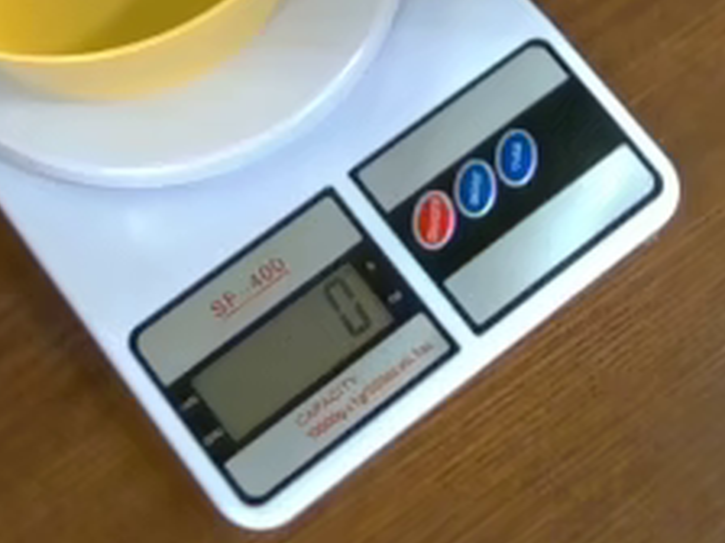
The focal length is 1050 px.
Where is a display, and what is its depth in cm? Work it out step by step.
Position in the image: (331, 321)
Opposite edges: (213, 410), (371, 291)
Size in the image = √((371 - 213)² + (410 - 291)²) = 198 px
True size ≈ 5.1 cm
Distance = focal length · true size / size in the image = 1050 · 5.1 / 198 = 27.0 cm
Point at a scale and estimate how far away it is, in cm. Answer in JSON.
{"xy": [318, 224], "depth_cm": 28.1}
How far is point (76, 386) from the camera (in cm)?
29.2
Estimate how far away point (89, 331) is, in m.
0.277
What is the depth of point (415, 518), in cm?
27.8
